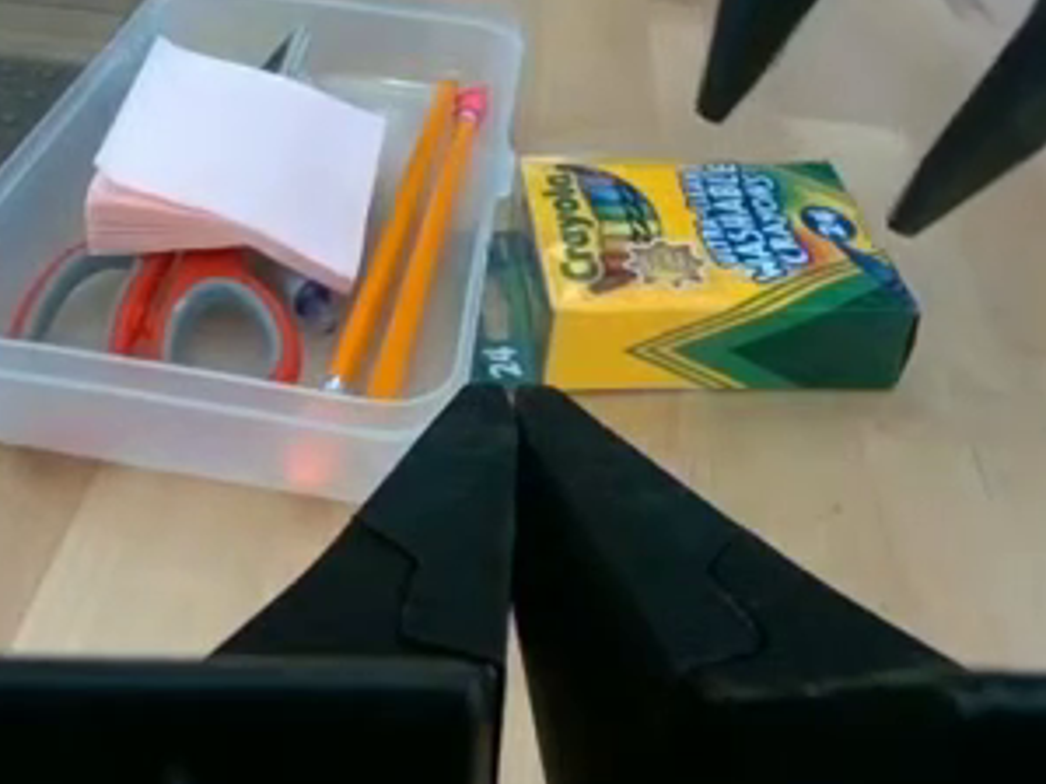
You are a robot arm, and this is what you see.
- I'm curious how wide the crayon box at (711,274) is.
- 10.0cm.
